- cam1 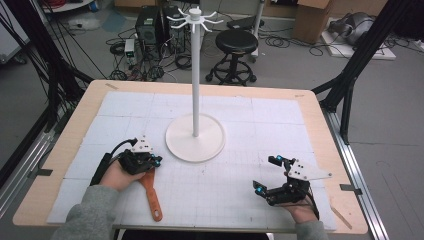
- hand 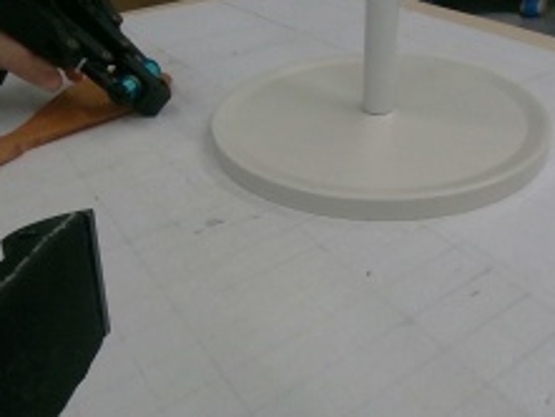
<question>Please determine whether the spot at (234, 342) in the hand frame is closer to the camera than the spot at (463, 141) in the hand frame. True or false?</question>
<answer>true</answer>
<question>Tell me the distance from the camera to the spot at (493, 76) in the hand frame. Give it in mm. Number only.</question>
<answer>377</answer>
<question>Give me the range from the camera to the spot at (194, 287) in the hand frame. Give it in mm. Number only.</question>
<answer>235</answer>
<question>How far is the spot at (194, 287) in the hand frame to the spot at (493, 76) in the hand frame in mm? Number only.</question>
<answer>267</answer>
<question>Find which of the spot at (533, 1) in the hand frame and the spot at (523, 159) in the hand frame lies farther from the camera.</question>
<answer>spot at (533, 1) in the hand frame</answer>
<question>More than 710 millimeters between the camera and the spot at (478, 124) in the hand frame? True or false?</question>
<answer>false</answer>
